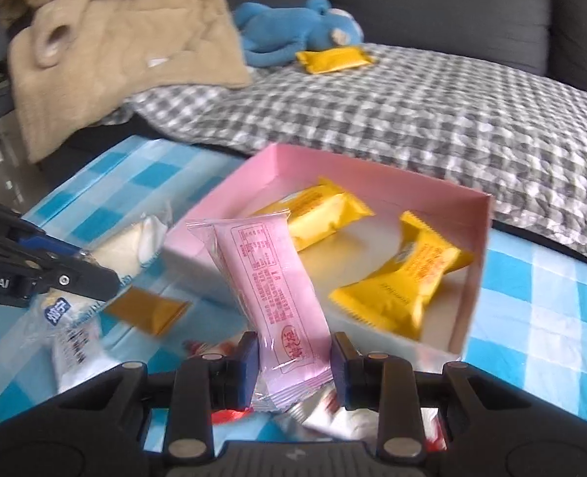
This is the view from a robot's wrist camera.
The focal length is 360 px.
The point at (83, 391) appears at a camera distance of 2.8 inches.
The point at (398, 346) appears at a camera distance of 8.4 inches.
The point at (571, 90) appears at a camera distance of 21.7 inches.
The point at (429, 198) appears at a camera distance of 14.1 inches.
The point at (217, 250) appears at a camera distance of 6.0 inches.
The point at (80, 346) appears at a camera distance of 10.1 inches.
